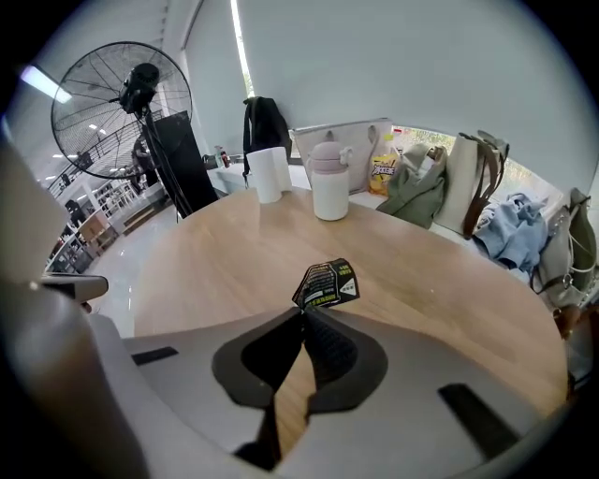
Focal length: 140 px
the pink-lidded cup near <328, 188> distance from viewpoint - 23 cm
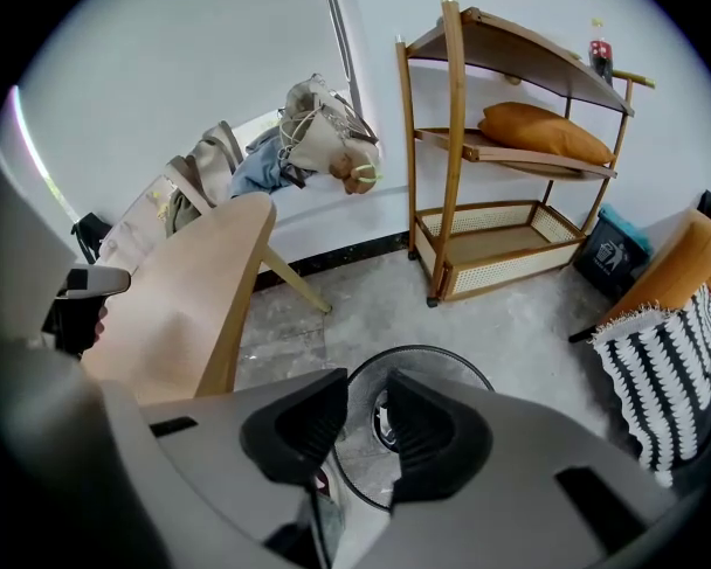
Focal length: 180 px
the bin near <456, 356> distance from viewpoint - 22 cm
